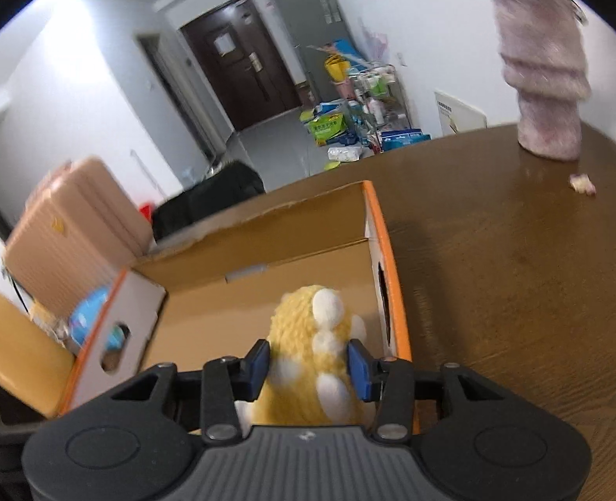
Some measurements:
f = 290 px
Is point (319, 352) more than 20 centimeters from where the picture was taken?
No.
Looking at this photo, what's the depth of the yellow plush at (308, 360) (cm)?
12.1 centimeters.
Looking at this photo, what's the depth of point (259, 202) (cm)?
45.6 centimeters.
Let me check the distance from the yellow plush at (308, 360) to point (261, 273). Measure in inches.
8.3 inches.
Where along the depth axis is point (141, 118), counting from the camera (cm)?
213.7 centimeters.
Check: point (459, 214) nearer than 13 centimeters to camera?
No.
